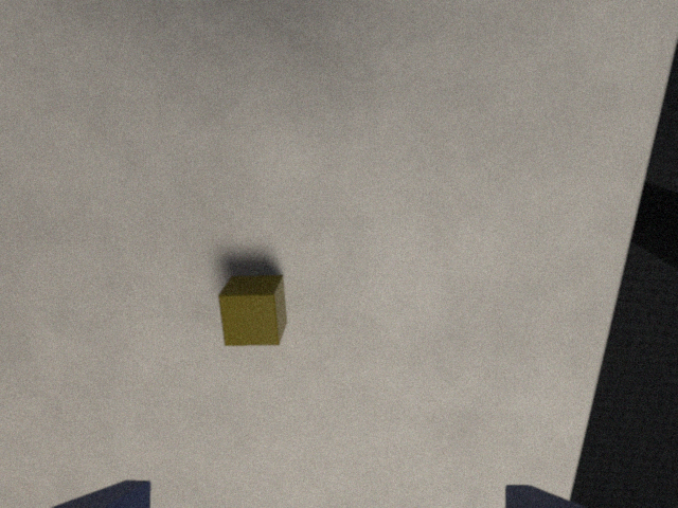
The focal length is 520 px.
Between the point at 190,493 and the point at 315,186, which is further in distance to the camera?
the point at 190,493

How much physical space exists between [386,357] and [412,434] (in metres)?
0.057

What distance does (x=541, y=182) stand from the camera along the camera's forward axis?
276 millimetres

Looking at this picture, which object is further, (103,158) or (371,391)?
(371,391)

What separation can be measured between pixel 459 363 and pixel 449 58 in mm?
172

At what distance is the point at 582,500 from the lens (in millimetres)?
1358

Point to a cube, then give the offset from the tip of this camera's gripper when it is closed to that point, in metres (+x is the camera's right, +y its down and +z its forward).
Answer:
(253, 310), offset (-0.042, -0.032, 0.145)

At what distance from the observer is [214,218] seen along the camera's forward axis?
0.959 ft

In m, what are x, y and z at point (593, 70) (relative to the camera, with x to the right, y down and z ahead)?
(0.126, -0.091, 0.258)

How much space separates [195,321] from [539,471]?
0.775 feet

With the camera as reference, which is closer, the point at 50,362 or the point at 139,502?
the point at 139,502

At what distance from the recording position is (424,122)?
0.886ft

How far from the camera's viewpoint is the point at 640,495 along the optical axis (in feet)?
4.407

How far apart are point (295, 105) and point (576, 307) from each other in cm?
19.3

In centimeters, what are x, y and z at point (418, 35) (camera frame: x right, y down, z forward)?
(3.9, -10.8, 25.7)

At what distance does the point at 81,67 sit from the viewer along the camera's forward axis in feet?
0.890

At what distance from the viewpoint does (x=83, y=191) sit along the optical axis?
0.292m

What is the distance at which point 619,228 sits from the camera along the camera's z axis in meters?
0.281
